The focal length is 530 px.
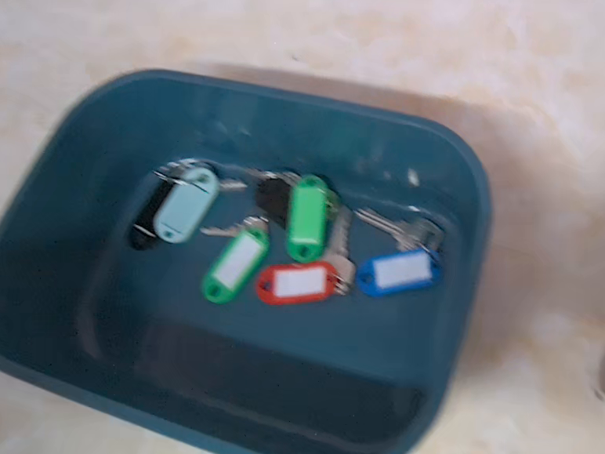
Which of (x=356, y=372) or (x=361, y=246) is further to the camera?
(x=361, y=246)

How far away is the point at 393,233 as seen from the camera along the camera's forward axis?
0.306 m

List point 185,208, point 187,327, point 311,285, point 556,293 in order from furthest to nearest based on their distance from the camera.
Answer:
point 185,208 > point 187,327 > point 311,285 > point 556,293

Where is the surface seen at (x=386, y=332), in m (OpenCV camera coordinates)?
(0.048, 0.054, 0.283)

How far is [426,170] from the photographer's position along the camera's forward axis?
0.278 m

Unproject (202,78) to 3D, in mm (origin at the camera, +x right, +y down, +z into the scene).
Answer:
(-51, -75, 316)

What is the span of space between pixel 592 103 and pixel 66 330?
1.110ft

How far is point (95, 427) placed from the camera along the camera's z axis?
318mm

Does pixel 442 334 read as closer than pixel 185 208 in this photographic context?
Yes

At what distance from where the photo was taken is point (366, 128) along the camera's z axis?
0.278m

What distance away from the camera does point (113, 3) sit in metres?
0.475

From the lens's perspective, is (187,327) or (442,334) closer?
(442,334)

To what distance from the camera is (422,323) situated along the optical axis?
278 millimetres

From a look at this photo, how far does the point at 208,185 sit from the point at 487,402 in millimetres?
213

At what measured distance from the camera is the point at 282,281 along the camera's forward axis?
31.2 cm

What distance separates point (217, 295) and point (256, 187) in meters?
0.067

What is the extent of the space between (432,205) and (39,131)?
297 mm

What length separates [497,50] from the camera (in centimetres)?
34.2

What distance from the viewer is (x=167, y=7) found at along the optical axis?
45.6 centimetres

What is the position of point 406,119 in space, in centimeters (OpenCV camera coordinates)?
(5.3, -4.9, 26.2)

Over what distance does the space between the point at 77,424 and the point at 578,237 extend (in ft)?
0.984

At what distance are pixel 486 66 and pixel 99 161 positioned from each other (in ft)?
0.808

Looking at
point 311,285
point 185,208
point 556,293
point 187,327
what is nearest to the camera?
point 556,293
